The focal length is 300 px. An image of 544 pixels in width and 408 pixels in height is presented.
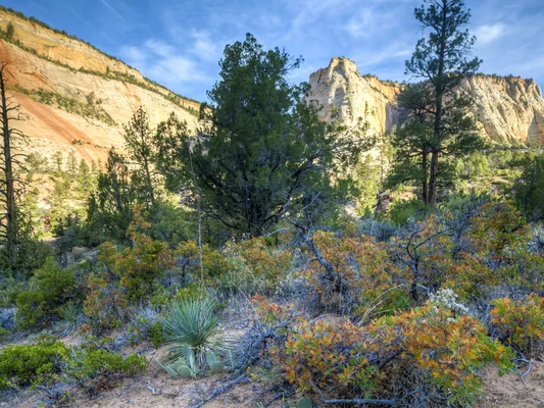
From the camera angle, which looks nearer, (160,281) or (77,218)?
(160,281)

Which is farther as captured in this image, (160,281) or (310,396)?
(160,281)

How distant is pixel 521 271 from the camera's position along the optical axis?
340cm

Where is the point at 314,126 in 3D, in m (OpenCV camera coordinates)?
(1.37, -2.44, 9.34)

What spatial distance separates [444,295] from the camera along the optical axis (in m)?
2.18

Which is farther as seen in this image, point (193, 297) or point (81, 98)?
point (81, 98)

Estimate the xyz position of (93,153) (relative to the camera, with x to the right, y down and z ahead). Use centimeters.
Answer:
(-2156, -613, 3657)

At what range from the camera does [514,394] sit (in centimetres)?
189

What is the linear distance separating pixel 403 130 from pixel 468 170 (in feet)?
124

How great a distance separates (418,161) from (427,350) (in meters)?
16.2

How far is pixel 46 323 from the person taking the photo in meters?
5.57

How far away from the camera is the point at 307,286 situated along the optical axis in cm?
389

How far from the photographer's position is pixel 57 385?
119 inches

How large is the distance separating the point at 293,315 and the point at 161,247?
3000mm

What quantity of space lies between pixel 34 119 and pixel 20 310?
3853cm

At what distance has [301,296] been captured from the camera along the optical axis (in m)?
3.99

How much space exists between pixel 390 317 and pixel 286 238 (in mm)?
4827

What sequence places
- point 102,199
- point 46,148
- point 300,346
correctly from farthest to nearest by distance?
1. point 46,148
2. point 102,199
3. point 300,346

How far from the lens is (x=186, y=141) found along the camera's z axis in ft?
30.7

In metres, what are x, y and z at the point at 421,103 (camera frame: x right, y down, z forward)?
(7.42, -5.00, 14.53)

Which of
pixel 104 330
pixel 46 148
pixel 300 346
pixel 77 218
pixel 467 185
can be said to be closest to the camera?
pixel 300 346

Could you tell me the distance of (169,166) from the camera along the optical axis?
950 centimetres

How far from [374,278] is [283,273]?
5.83 feet
